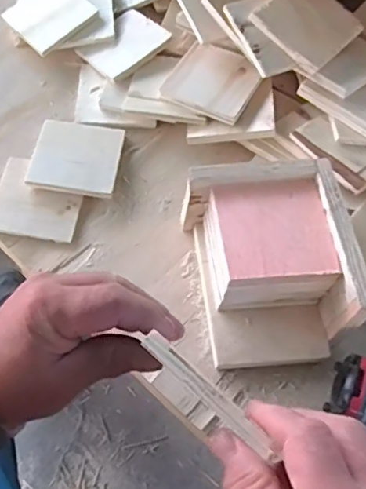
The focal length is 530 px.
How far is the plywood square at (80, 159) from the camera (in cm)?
59.3
